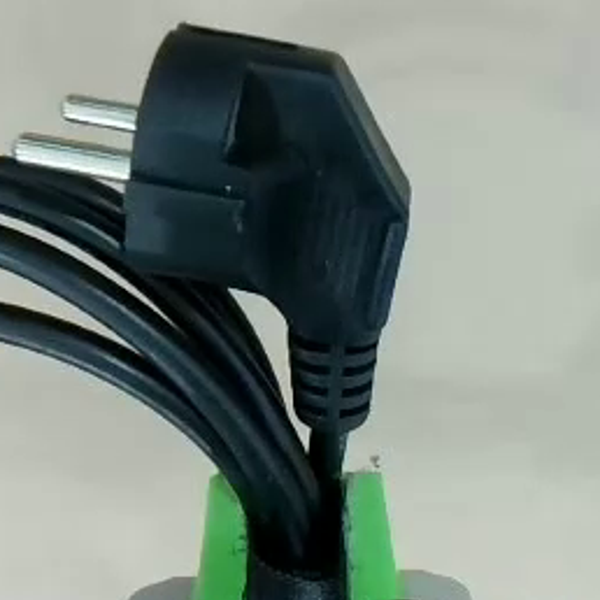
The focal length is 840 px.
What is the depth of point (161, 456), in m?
0.29
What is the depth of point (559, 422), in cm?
27.7
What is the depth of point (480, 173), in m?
0.25
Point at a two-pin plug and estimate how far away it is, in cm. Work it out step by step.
Position in the image: (254, 173)
Opposite edges: (191, 278), (361, 93)
Apparent span = √((361 − 191)² + (278 − 93)²) = 251 px
Actual span ≈ 3.4 cm
Depth = focal length × actual span ÷ apparent span = 840 × 3.4 ÷ 251 = 11.4 cm
